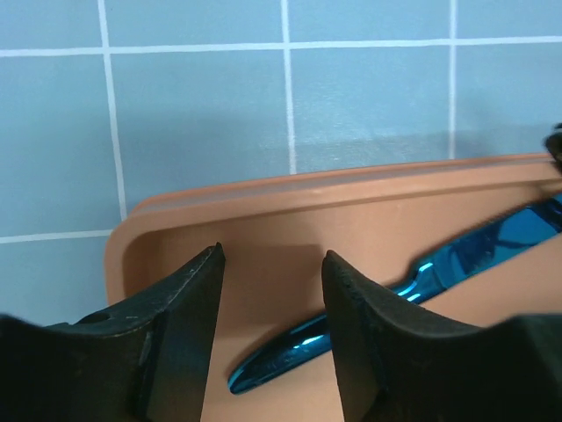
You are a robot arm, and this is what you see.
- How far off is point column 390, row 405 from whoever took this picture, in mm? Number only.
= 67
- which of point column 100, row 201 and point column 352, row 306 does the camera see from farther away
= point column 100, row 201
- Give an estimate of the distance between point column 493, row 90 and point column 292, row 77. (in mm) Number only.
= 100
